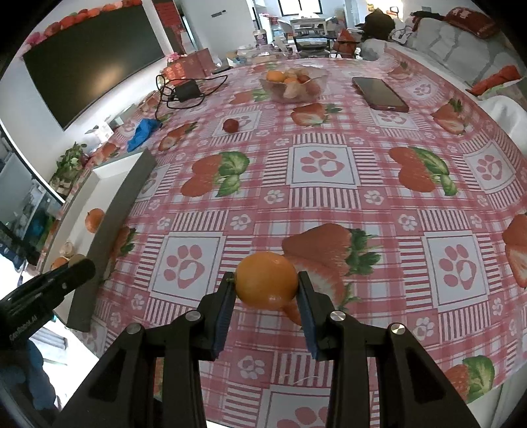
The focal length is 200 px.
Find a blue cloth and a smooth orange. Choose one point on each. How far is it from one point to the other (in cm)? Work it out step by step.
Blue cloth: at (147, 126), depth ≈ 37.0 cm
Smooth orange: at (266, 277), depth ≈ 10.1 cm
Offset across the image ≈ 37.0 cm
Depth offset = 37.0 - 10.1 = 26.9 cm
Straight-line distance = √(offset across the image² + depth offset²) = √(37.0² + 26.9²) = 45.7 cm
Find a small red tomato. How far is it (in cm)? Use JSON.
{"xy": [231, 125], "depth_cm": 27.6}
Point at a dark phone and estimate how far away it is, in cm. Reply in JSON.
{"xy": [377, 94], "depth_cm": 27.3}
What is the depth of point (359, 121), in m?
0.245
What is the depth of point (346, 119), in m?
0.252
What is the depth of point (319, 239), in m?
0.162
